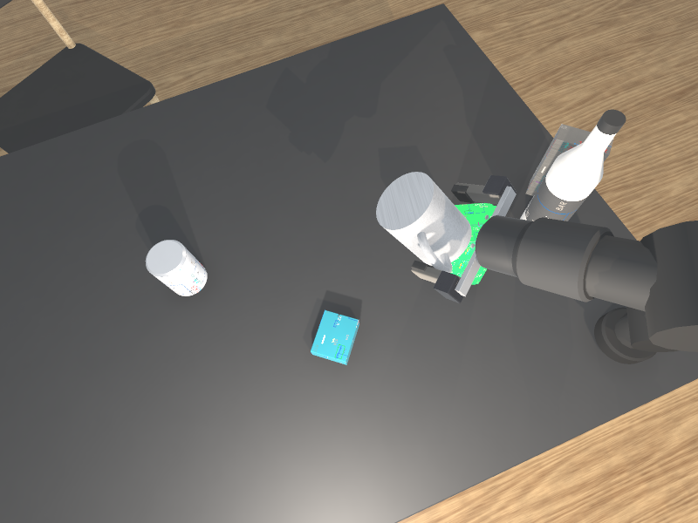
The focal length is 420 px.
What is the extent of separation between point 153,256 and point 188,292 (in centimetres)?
10.2

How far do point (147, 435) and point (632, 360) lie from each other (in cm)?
83.4

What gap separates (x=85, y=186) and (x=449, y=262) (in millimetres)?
883

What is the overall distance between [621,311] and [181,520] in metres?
0.81

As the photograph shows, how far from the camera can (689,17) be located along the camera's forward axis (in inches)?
75.89

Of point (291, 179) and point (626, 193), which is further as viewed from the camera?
point (626, 193)

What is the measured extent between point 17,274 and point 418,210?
0.88 m

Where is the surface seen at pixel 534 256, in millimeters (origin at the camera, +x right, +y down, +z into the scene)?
(165, -4, 373)

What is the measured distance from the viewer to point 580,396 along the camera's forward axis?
70.8 cm

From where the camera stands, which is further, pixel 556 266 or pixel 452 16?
pixel 452 16

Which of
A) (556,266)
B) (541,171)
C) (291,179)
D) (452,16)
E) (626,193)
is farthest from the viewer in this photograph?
(626,193)

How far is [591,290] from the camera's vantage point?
1.149 ft

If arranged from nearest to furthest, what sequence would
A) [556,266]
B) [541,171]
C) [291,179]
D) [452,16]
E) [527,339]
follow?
[556,266] → [527,339] → [541,171] → [291,179] → [452,16]

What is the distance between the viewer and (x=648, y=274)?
1.026 ft

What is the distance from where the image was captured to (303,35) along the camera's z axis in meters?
2.06

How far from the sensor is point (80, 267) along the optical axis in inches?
34.52

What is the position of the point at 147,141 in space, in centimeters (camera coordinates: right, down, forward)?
(-48.7, -28.9, 100.8)

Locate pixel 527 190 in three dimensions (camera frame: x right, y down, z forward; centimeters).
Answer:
(37.0, -14.8, 86.7)

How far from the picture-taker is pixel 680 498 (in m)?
1.16

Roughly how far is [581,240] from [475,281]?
44.3cm

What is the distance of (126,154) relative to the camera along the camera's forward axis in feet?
3.27

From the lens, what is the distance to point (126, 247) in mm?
890
